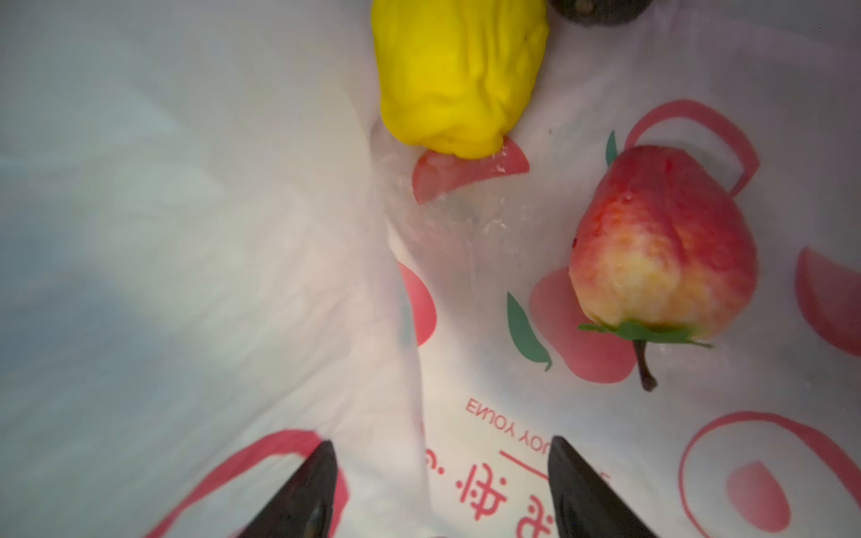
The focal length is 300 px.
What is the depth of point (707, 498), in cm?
14.4
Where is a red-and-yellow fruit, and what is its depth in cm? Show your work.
Position in the image: (661, 246)
Edges: (645, 327), (695, 160)
Size in the image = √((695 - 645)² + (327 - 160)²) = 174 px
Physical size ≈ 6.8 cm
Distance = focal length × physical size / size in the image = 300 × 6.8 / 174 = 11.7 cm
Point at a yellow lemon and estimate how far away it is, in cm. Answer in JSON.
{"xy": [461, 74], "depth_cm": 10.9}
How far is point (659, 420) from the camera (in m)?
0.147
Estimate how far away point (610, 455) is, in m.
0.155
